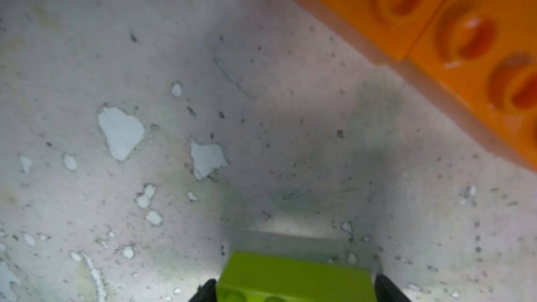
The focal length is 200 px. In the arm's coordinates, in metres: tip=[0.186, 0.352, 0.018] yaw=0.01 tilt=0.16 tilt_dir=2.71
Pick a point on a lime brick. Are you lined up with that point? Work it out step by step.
Lime brick: pixel (298, 295)
Where the gripper would land: (293, 285)
Error right in the image: about 0.003 m
Error up in the image: about 0.011 m (measured in the arm's xy plane; from this camera angle, the point appears below the landing spot)
Image right, in the arm's axes = (cos(yaw), sin(yaw)) = (cos(0.01), sin(0.01)) = (1.000, 0.010)
Image up, in the arm's axes = (-sin(yaw), cos(yaw)) = (-0.010, 1.000)
Move = error right * image right + error up * image up = 0.003 * (1.000, 0.010) + 0.011 * (-0.010, 1.000) = (0.003, 0.011) m
New position = tip + move = (0.186, 0.352) + (0.003, 0.011) = (0.189, 0.363) m
Distance to move = sqrt(0.003^2 + 0.011^2) = 0.011 m
Lined up (within 0.02 m)? 0.011 < 0.02, so yes
